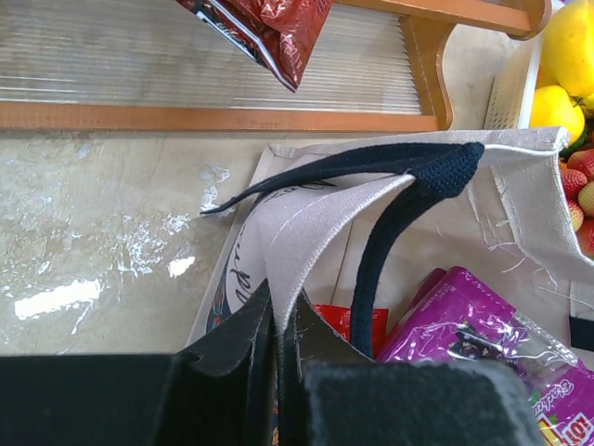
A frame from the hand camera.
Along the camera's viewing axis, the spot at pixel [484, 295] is 278 mm out.
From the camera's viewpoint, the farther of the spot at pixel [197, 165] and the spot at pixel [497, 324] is the spot at pixel [197, 165].
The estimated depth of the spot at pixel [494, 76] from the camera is 561 mm.
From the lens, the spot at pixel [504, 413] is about 31 mm away.
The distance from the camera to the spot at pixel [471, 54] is 551 mm.
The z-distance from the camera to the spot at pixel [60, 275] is 289 mm.
